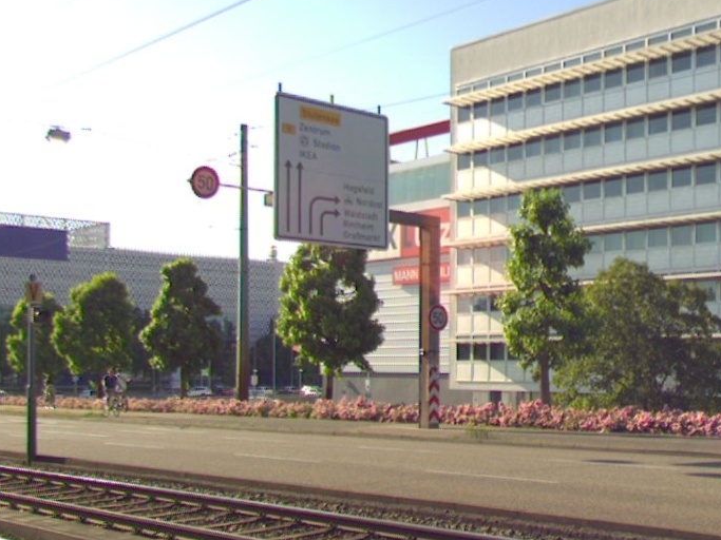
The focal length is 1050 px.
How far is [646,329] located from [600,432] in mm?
18422

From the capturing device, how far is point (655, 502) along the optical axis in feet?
40.0

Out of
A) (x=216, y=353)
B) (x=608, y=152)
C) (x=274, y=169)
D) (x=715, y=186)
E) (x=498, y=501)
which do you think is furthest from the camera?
(x=608, y=152)

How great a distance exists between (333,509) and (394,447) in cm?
1195

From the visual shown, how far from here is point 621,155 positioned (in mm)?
65133

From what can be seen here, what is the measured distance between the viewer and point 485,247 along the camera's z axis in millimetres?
75067

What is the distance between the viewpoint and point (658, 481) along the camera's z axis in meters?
14.9

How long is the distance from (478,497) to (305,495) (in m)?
2.22

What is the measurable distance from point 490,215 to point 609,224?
1128 cm

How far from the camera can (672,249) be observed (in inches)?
2411

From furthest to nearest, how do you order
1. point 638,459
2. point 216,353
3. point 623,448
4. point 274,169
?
1. point 216,353
2. point 274,169
3. point 623,448
4. point 638,459

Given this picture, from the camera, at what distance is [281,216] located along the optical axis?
26.5 metres

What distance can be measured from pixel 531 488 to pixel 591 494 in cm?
112

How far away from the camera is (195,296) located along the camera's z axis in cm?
4954

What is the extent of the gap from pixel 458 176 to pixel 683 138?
66.9ft

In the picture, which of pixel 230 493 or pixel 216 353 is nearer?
pixel 230 493

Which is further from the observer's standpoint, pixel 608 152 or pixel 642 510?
pixel 608 152

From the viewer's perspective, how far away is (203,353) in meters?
49.0

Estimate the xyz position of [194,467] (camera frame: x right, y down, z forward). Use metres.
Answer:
(-2.82, 3.38, 19.14)

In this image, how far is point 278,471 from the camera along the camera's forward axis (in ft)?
58.4

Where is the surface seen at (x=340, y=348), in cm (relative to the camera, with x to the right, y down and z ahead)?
(-63, 266, 3741)

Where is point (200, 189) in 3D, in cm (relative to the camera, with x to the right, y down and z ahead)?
(-357, -179, 2570)

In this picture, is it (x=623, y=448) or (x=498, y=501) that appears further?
(x=623, y=448)
